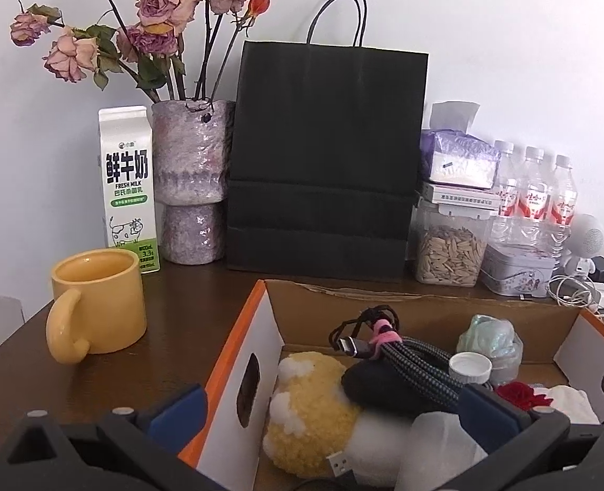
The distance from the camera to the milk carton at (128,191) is 0.493 metres.
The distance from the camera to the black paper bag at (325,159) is 0.523 metres.
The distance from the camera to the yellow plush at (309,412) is 0.205 metres.
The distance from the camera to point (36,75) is 0.604 metres.
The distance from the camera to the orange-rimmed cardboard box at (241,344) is 0.255 metres.
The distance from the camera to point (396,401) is 0.198 metres.
